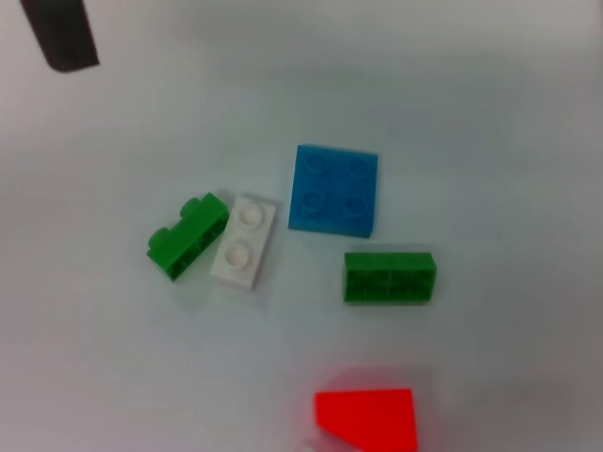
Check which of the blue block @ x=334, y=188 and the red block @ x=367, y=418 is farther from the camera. blue block
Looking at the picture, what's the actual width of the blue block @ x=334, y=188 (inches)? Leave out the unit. 1.2
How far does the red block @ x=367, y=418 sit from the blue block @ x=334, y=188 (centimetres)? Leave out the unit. 8.2
